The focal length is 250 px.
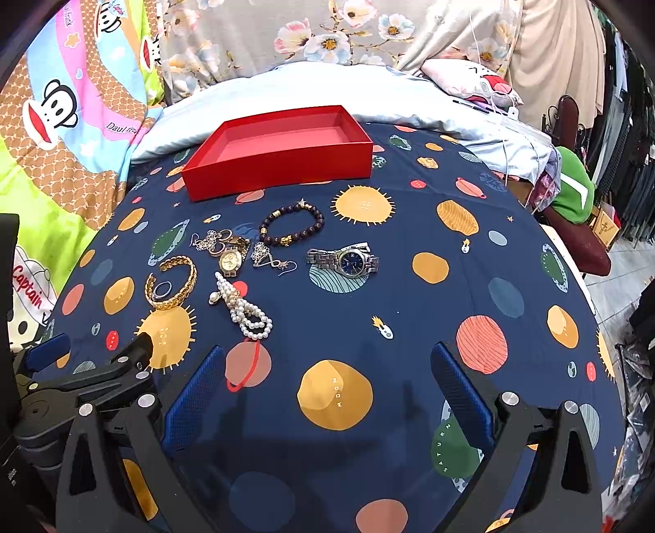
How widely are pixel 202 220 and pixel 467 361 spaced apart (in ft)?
0.983

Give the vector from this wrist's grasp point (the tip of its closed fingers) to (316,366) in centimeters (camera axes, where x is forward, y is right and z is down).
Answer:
(3.1, -0.9, 2.3)

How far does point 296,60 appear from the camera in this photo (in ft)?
2.858

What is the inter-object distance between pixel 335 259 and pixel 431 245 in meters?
0.095

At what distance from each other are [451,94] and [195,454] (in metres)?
1.163

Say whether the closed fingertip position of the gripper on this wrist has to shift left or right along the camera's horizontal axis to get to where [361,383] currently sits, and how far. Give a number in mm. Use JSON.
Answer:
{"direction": "right", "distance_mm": 20}

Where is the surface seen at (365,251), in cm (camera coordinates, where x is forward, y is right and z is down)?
(21.3, 3.1, -2.0)

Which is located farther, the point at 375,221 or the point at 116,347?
the point at 375,221

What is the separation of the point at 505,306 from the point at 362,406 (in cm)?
14.7

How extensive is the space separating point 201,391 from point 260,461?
0.075 meters

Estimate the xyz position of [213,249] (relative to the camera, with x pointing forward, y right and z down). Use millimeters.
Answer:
(236, -115, -26)

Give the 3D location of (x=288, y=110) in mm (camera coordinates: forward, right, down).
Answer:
(415, -78, -321)

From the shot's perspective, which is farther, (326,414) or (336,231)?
(336,231)

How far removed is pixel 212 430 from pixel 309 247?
172 millimetres

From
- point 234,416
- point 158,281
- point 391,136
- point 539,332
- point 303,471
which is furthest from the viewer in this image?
point 391,136

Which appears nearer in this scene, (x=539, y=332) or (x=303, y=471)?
(x=303, y=471)

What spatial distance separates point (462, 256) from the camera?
0.713 ft

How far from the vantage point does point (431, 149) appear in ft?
1.259

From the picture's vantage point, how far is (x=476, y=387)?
7.4 centimetres

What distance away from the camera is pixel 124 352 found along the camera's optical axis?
0.106 m

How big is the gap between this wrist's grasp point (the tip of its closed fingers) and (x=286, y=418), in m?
0.059

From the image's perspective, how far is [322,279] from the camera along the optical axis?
207mm

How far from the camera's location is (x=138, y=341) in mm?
124

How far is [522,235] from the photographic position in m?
0.237

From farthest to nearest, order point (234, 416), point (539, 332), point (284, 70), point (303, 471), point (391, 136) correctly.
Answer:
point (284, 70), point (391, 136), point (539, 332), point (234, 416), point (303, 471)

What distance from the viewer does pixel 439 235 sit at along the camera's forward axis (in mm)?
236

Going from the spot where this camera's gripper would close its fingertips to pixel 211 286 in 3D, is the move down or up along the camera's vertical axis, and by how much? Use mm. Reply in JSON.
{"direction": "up", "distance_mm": 28}
